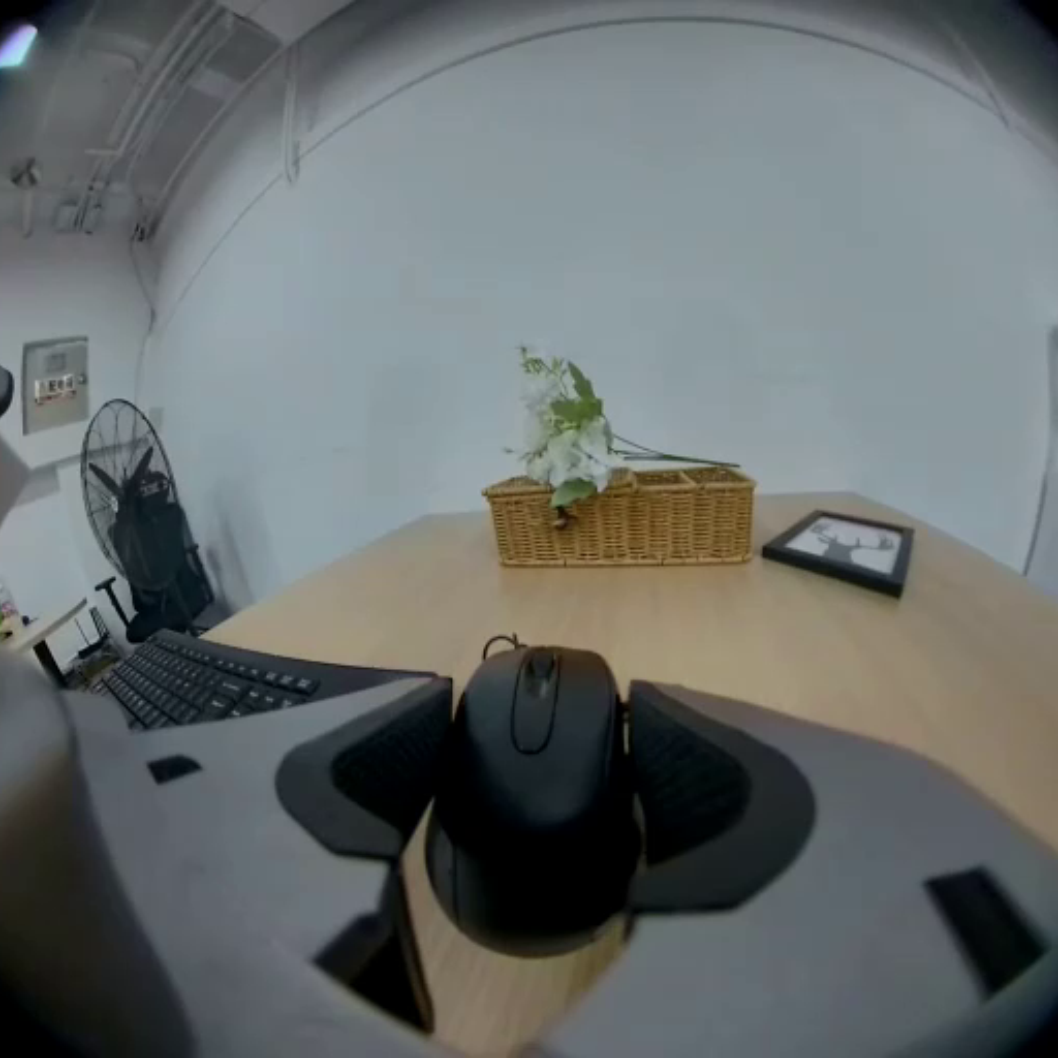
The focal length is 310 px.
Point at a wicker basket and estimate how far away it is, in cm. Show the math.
Position in the image: (651, 515)
Endpoints: (493, 519), (751, 514)
Size in the image = sqrt((751 - 493)**2 + (519 - 514)**2) = 258 px
Actual size ~ 28.7 cm
Depth = focal length * actual size / size in the image = 310 * 28.7 / 258 = 34.5 cm
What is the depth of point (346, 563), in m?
0.479
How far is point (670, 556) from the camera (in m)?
0.321
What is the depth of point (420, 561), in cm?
44.6
